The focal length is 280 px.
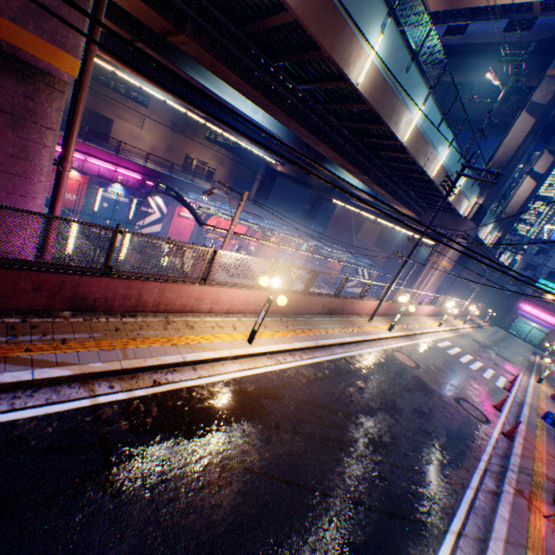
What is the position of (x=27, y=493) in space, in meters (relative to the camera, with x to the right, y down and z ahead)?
(-3.20, 2.77, 3.55)

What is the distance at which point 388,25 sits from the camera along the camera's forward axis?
10.5 metres

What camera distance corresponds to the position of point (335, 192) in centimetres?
3678

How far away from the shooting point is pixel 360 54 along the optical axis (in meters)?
10.4

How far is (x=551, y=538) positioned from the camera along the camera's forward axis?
6.60 m

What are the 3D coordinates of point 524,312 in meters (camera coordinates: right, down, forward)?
(41.04, 5.84, 46.16)

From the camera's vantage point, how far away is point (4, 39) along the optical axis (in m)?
4.98

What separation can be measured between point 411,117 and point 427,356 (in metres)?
12.8

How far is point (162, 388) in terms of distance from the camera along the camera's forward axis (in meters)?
5.92

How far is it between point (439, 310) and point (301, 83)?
80.5ft

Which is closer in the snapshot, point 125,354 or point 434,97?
point 125,354

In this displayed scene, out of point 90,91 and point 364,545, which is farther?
point 90,91

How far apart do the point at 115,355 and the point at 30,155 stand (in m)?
4.68

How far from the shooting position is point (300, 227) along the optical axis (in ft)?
144

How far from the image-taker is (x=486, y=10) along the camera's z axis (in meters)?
23.5

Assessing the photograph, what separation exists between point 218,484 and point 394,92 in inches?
608

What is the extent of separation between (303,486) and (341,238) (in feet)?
141

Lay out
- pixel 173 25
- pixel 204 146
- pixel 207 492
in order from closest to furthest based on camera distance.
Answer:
pixel 207 492 → pixel 173 25 → pixel 204 146

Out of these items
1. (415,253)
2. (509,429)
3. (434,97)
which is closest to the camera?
(509,429)

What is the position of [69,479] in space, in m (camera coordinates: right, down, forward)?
(-2.90, 2.82, 3.88)

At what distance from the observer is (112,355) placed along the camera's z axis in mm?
5883

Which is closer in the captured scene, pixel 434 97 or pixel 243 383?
pixel 243 383

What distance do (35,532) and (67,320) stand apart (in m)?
4.03
